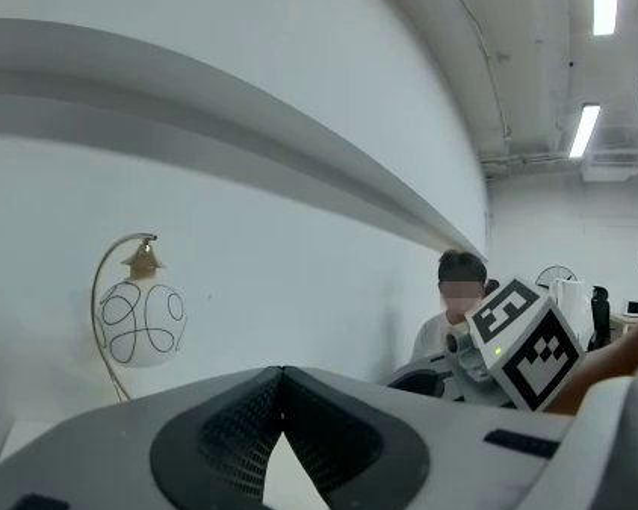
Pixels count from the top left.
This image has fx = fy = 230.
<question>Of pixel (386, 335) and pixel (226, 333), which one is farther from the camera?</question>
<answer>pixel (386, 335)</answer>
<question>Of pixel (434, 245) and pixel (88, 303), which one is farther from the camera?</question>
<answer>pixel (434, 245)</answer>
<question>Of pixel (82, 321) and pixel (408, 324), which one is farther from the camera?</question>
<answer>pixel (408, 324)</answer>
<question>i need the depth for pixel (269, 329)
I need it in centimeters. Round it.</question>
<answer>61 cm</answer>
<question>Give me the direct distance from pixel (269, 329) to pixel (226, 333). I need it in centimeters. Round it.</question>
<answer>13 cm</answer>
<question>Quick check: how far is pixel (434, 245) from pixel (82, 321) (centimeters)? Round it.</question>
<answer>182 cm</answer>
